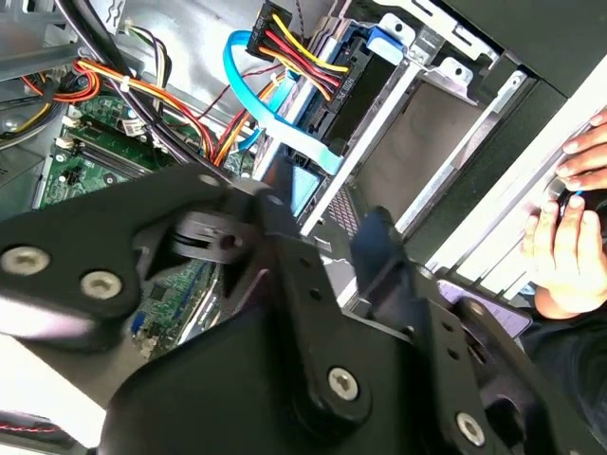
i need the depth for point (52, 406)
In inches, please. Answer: 2.4 inches
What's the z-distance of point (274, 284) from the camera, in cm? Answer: 8.6 centimeters
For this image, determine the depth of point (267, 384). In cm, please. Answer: 6.7 centimeters
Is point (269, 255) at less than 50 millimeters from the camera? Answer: no
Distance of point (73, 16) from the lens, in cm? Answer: 19.4 centimeters
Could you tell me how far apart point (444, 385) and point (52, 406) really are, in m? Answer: 0.070 meters
